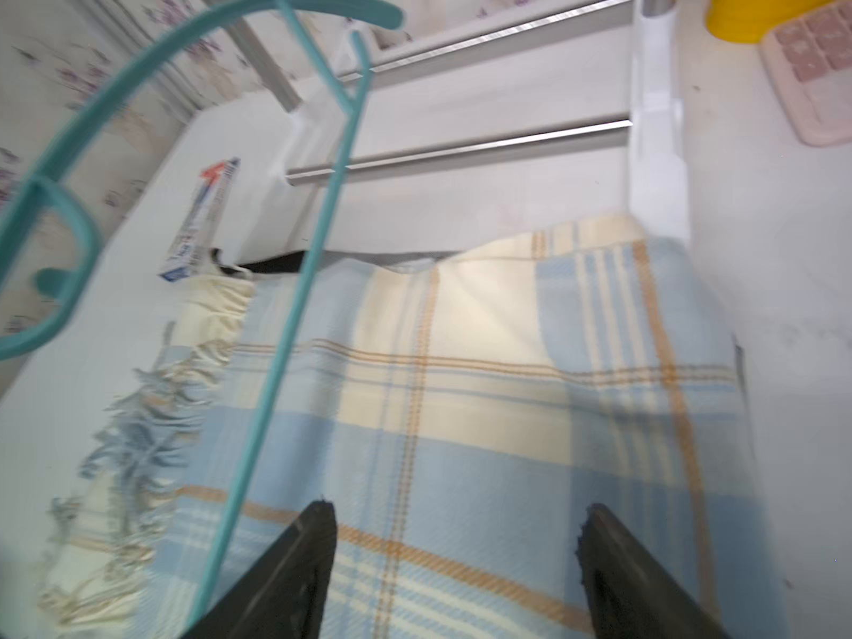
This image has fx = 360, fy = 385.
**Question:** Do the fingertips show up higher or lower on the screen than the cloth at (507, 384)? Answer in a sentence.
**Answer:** The fingertips are lower in the photo.

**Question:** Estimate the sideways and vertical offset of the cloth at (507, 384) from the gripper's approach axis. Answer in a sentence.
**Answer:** The in-plane displacement from the gripper axis to the cloth at (507, 384) amounts to 32 mm to the right and 34 mm down.

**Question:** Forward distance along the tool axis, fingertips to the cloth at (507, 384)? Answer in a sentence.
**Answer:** Only counting the approach direction, the cloth at (507, 384) is forward of the fingertip plane by 103 mm.

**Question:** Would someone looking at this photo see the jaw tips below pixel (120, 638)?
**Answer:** No.

